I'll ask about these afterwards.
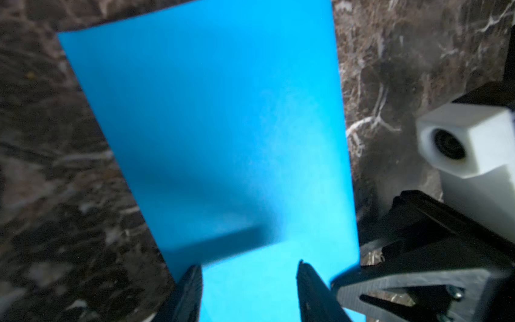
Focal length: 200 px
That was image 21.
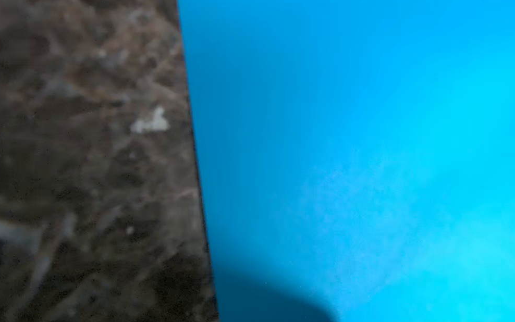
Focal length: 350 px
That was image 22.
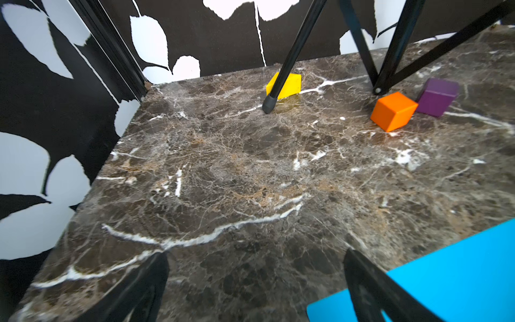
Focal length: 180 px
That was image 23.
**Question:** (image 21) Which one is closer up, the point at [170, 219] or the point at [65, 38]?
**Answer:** the point at [65, 38]

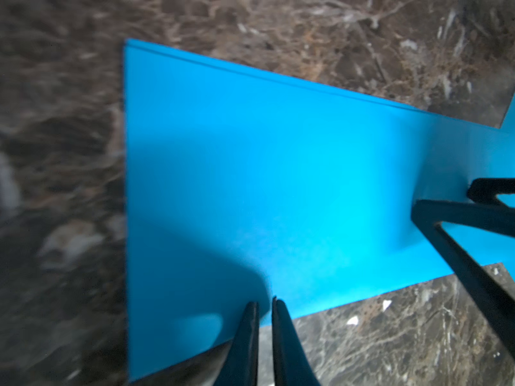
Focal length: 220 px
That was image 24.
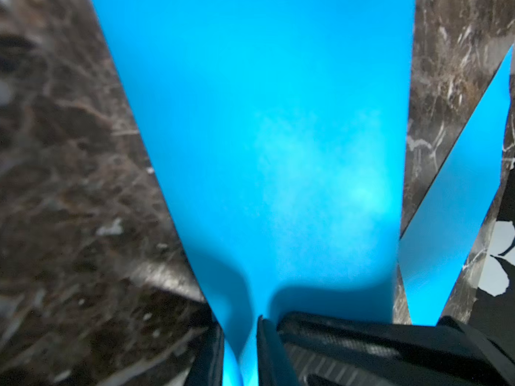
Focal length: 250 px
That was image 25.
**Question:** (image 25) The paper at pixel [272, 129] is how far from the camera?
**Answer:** 83 millimetres

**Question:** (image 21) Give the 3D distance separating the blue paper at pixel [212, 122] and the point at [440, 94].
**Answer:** 272 millimetres

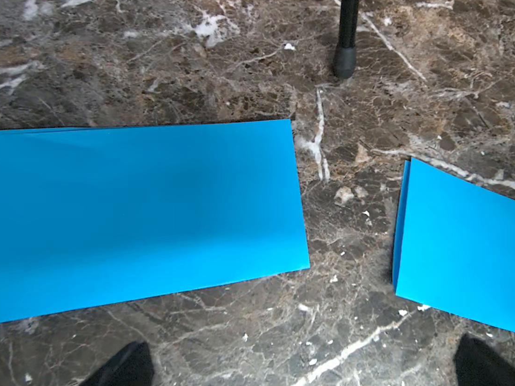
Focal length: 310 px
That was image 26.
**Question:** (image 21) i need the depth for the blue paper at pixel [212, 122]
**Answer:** 78 millimetres

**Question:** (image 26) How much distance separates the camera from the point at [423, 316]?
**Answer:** 231 millimetres

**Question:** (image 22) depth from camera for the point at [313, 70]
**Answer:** 77 millimetres

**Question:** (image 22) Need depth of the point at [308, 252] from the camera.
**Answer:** 87 millimetres

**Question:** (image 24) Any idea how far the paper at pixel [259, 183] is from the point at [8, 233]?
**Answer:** 82 millimetres

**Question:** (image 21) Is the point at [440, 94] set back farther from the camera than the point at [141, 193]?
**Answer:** yes

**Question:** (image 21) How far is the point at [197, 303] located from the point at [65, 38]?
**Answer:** 101 millimetres

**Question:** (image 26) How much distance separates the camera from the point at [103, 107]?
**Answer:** 229 millimetres

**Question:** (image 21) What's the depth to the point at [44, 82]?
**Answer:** 57 millimetres

